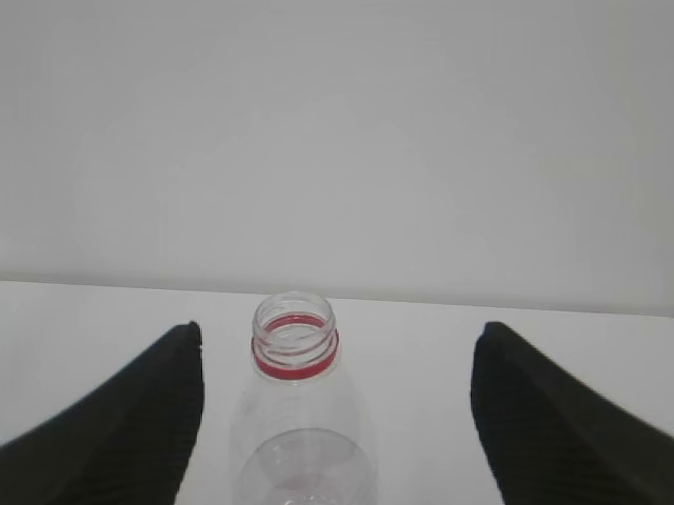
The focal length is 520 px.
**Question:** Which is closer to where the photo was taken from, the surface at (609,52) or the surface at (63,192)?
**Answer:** The surface at (609,52)

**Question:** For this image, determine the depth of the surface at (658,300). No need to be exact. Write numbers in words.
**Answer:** Five hundred twenty-eight millimetres

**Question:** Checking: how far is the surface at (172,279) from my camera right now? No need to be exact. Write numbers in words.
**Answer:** Five hundred seventy-five millimetres

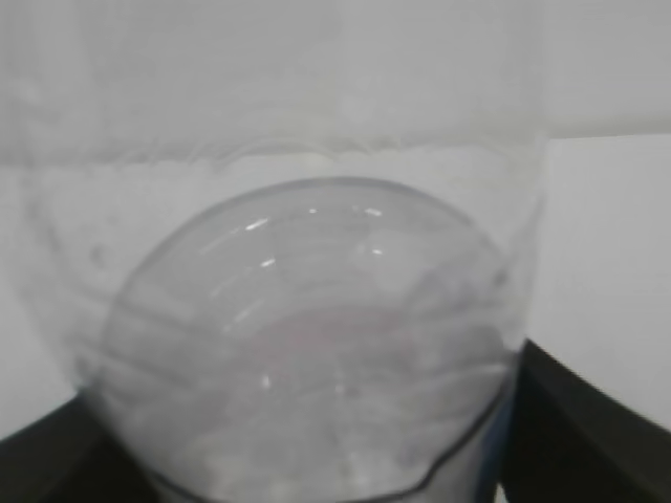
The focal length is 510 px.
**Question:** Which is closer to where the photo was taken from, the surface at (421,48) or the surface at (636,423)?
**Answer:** The surface at (636,423)

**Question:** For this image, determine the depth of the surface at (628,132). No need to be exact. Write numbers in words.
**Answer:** Three hundred fifty-three millimetres

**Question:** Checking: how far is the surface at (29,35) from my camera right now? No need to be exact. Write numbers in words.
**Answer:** Three hundred thirty-one millimetres

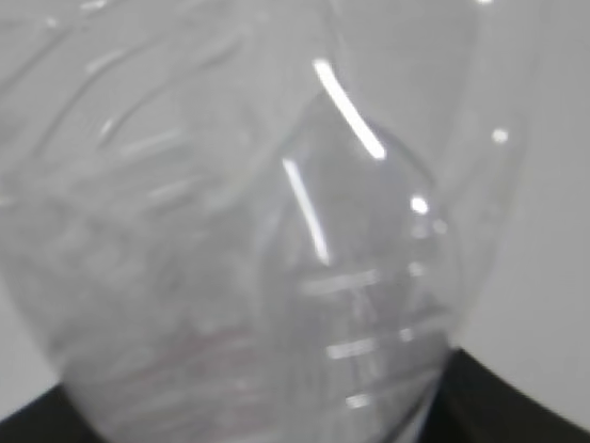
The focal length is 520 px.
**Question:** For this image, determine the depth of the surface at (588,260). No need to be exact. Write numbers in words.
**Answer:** Two hundred ninety-seven millimetres

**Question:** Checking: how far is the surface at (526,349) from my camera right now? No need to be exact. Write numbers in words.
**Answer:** Two hundred ninety-three millimetres

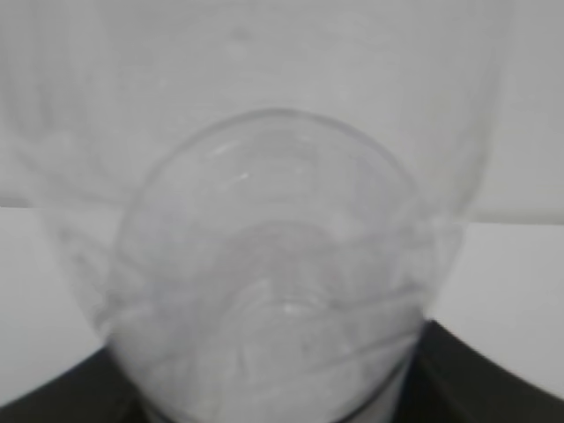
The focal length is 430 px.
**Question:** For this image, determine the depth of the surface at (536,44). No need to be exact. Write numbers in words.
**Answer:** Three hundred twenty-seven millimetres

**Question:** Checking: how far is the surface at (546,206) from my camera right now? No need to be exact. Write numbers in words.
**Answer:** Four hundred eight millimetres

